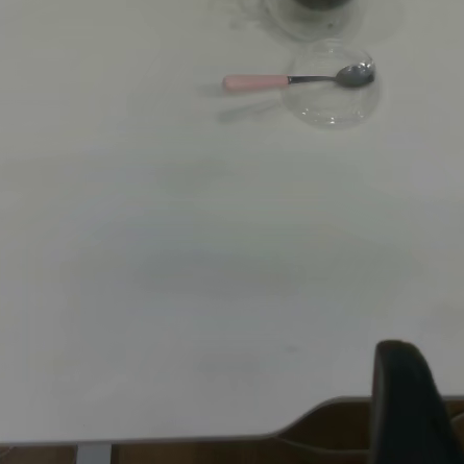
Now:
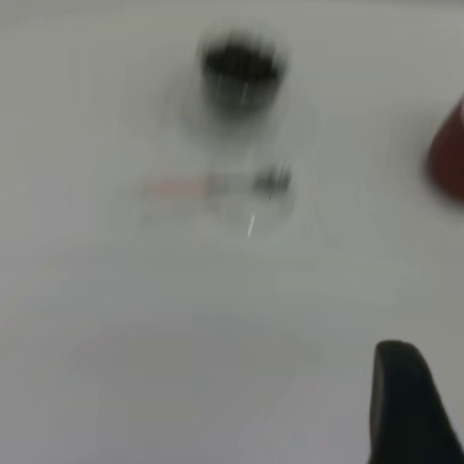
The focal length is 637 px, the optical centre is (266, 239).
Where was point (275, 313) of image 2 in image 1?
[357, 213]
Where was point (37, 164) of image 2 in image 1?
[115, 60]
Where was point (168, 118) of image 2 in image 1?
[246, 9]
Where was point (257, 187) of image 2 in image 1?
[338, 82]
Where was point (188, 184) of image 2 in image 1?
[267, 79]
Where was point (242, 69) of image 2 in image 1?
out of view
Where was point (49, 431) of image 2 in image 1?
[138, 320]
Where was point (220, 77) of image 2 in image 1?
out of view
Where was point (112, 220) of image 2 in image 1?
[191, 118]
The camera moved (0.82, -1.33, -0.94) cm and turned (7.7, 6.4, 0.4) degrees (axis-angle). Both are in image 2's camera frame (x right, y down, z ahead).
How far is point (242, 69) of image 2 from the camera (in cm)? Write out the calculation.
Same point in image 1: out of view, so can't triangulate
Depth by eye ≈ 58.7 cm
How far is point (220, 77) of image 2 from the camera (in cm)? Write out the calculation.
Same point in image 1: out of view, so can't triangulate
Depth by eye ≈ 57.6 cm
